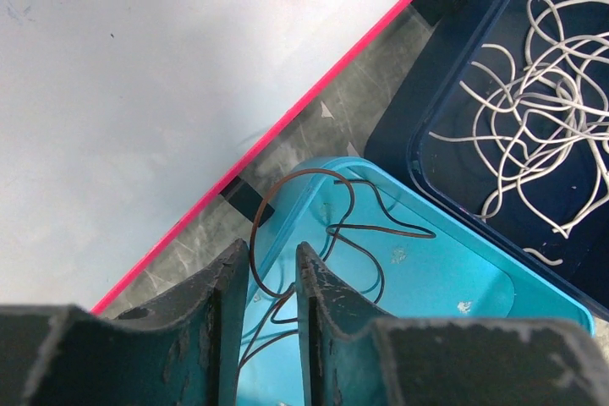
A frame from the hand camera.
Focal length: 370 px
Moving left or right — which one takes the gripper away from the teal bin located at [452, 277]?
left

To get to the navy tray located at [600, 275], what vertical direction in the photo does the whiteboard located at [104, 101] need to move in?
down

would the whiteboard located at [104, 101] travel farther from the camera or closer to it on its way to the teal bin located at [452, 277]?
farther

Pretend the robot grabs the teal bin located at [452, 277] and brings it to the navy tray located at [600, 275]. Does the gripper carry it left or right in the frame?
right

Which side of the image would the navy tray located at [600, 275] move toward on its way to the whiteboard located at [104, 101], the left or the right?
left

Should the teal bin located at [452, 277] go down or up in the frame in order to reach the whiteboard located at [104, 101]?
up

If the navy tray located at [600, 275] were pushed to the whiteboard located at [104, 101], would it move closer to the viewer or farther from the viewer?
closer

